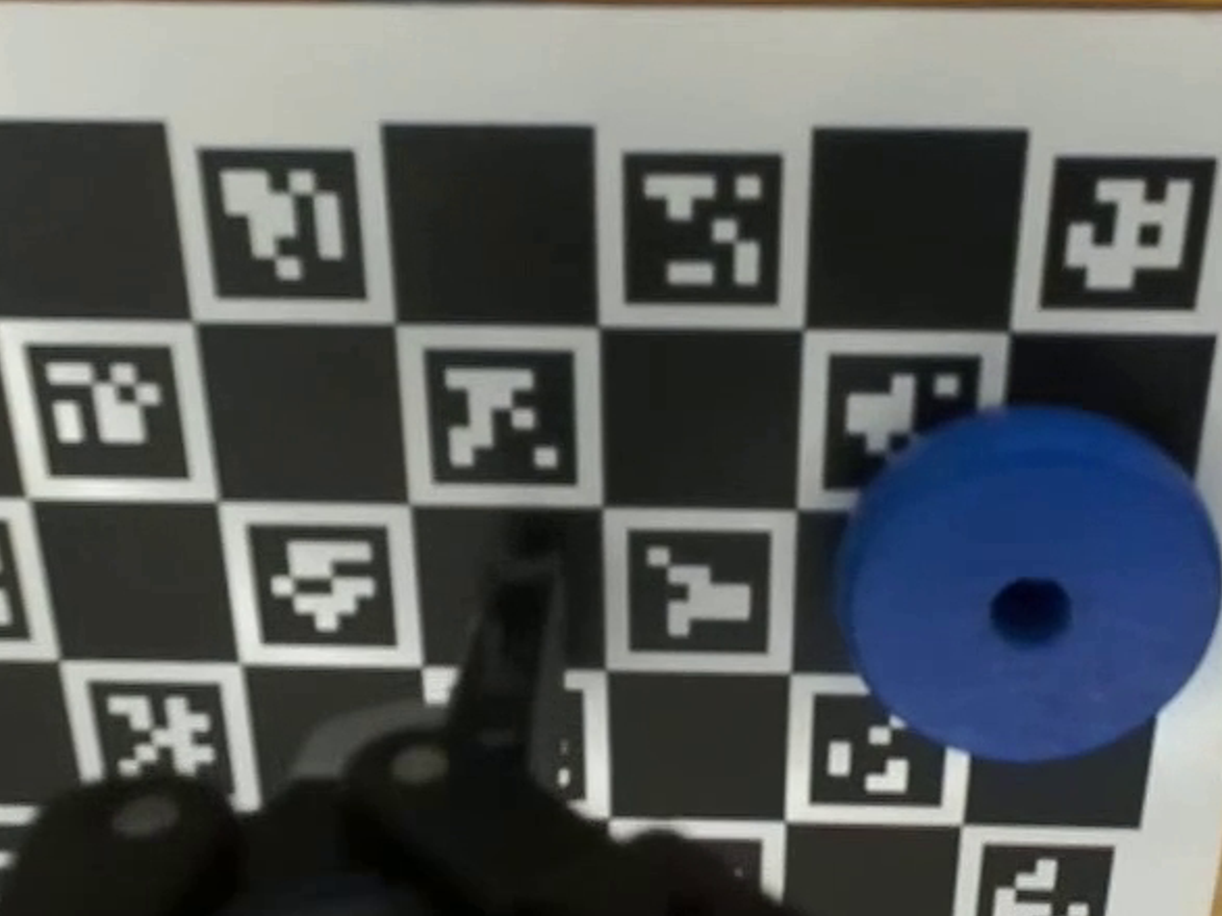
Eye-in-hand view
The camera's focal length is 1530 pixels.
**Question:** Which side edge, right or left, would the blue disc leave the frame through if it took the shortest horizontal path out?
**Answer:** Right

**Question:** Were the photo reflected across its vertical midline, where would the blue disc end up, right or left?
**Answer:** Left

